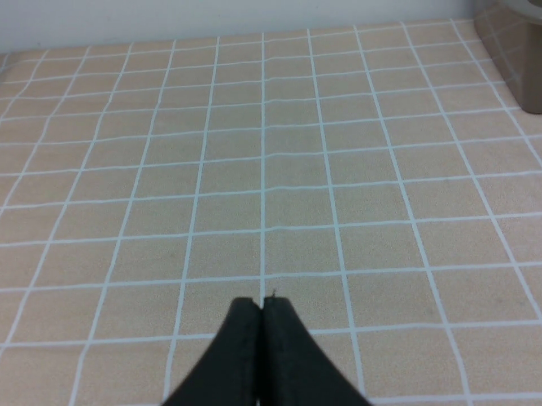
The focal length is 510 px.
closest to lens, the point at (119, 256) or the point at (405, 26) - the point at (119, 256)
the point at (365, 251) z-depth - 12 in
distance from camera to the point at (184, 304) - 12 in
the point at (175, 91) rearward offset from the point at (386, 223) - 6 in
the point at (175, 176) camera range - 15 in
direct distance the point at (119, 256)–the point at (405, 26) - 15 in
